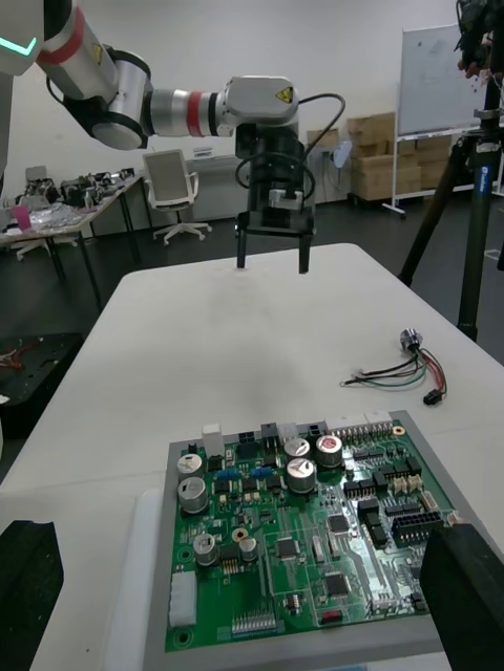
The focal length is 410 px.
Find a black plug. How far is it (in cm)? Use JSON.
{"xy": [435, 396], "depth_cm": 56.0}
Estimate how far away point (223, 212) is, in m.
5.334
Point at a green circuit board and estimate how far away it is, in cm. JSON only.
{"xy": [322, 558], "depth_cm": 22.8}
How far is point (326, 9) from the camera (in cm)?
450.8
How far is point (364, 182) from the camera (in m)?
4.967
